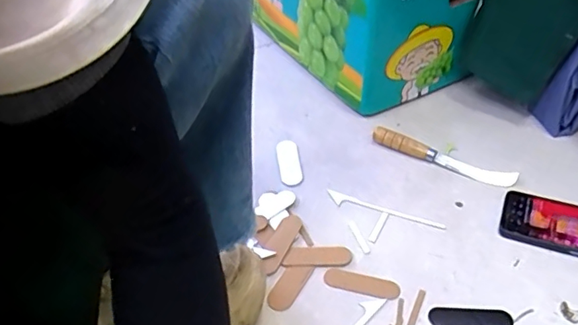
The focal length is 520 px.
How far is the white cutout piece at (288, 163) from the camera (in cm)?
77.7
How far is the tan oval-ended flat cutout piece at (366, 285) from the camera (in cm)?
61.9
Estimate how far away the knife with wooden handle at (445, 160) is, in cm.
74.9
